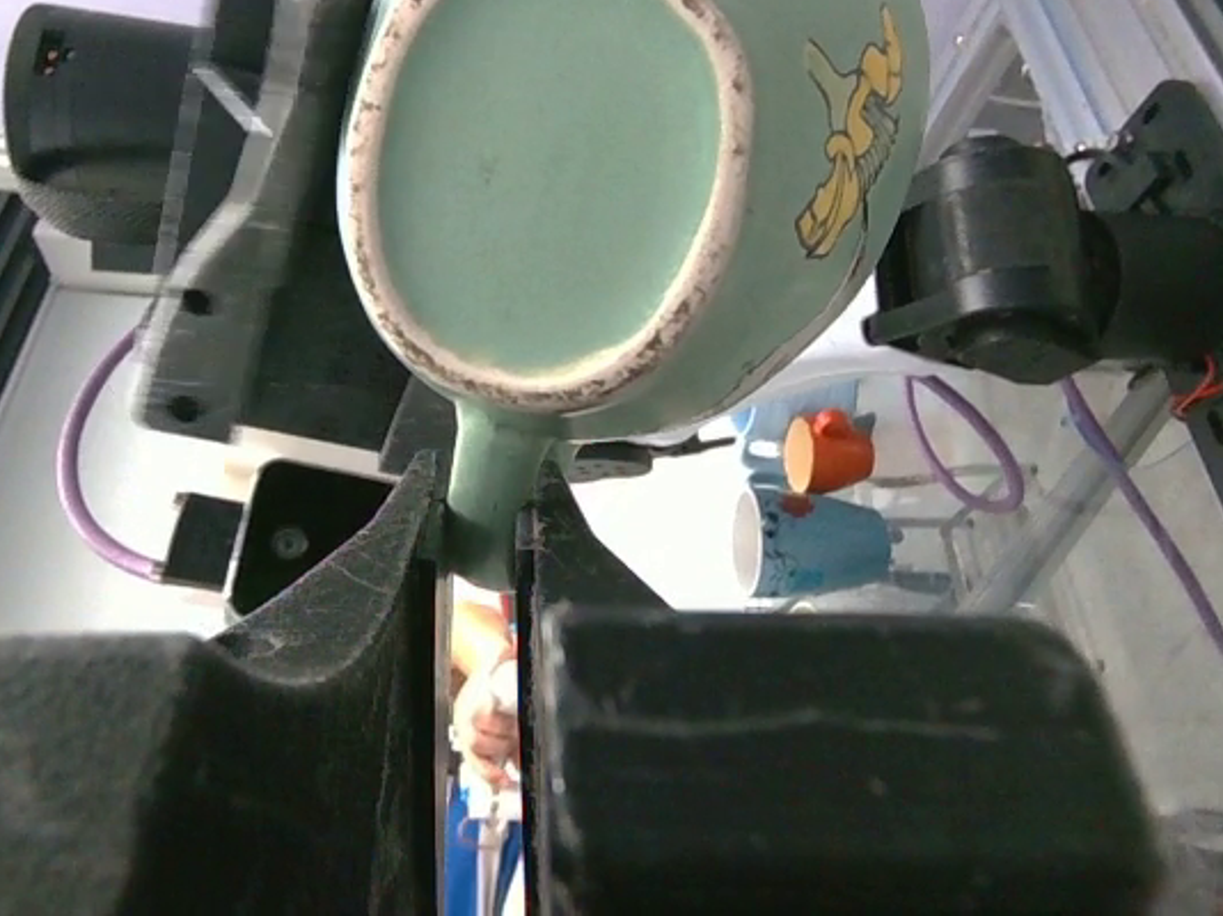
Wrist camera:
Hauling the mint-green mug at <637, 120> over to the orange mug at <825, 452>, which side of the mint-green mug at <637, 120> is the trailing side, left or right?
Left
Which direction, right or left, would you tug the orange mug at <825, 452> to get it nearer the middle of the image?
Left
